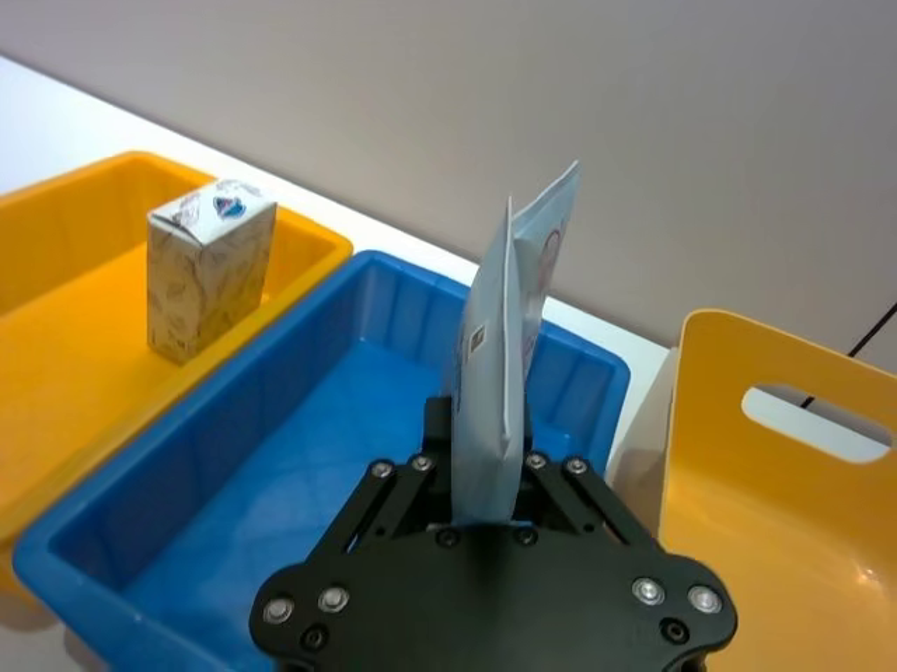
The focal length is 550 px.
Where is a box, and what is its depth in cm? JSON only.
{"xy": [210, 237], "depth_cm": 27.1}
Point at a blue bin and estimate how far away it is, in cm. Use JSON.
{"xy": [150, 559], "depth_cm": 24.8}
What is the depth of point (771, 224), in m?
0.38
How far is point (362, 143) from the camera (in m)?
0.48
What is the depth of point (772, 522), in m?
0.34
